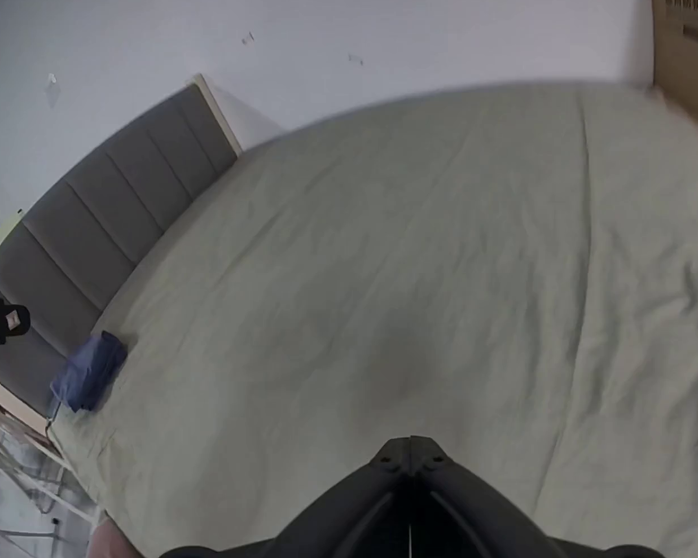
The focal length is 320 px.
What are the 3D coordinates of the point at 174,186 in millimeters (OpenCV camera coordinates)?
(-583, -309, 954)

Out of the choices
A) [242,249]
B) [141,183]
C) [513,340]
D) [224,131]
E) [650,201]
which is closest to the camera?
[513,340]

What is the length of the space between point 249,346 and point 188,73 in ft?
4.096

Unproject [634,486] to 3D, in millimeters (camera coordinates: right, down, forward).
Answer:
(185, 138, 121)

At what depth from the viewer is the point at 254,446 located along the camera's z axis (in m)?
0.271

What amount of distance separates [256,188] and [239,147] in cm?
61.3

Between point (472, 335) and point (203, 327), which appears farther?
point (203, 327)

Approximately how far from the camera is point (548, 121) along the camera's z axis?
498 mm

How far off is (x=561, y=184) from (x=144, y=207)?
1.043 meters

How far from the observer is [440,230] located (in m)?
0.376

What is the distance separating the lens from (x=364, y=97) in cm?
97.2

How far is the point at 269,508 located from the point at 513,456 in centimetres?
20.3

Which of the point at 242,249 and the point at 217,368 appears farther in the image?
the point at 242,249

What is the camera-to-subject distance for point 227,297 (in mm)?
464

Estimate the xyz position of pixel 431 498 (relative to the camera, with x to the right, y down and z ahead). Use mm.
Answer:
(18, 53, 63)

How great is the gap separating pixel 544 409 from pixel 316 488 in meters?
0.189

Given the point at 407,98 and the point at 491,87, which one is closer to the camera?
the point at 491,87

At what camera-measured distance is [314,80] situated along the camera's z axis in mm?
973

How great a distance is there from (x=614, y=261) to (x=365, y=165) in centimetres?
46.6

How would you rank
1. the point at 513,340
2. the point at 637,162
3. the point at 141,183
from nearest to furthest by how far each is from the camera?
the point at 513,340, the point at 637,162, the point at 141,183

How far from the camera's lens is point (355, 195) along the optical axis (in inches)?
20.46

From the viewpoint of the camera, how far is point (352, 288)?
1.194 feet

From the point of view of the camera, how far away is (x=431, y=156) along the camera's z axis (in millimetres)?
530
